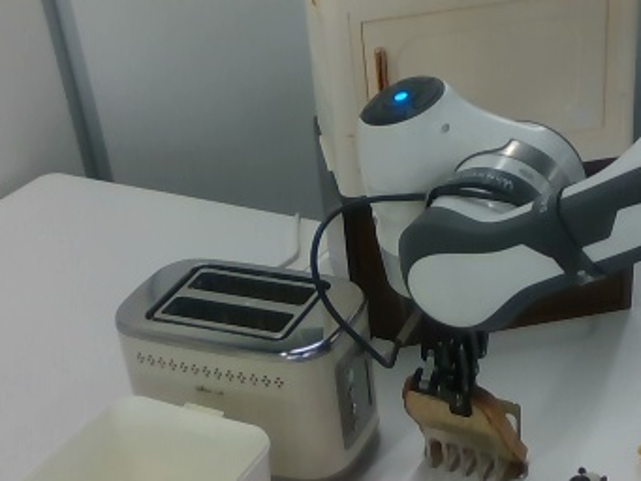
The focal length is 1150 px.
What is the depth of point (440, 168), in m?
0.880
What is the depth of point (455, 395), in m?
1.062
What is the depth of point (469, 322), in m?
0.822
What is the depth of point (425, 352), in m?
1.027
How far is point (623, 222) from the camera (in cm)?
72.3
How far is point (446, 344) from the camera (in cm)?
102.3
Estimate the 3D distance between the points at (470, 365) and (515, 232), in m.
0.338
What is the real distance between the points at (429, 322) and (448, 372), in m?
0.085
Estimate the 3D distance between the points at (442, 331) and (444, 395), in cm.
7.0
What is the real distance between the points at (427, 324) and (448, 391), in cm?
8.1
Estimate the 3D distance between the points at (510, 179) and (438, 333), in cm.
21.1
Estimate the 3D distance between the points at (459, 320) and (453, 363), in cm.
22.8
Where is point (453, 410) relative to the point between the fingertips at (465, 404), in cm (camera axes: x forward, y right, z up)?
-1.7, -1.2, -0.4
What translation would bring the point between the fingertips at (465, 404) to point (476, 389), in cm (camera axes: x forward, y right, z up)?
-1.3, 1.0, 1.6
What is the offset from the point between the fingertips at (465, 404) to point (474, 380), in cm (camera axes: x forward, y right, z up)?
-2.2, 0.7, 2.5
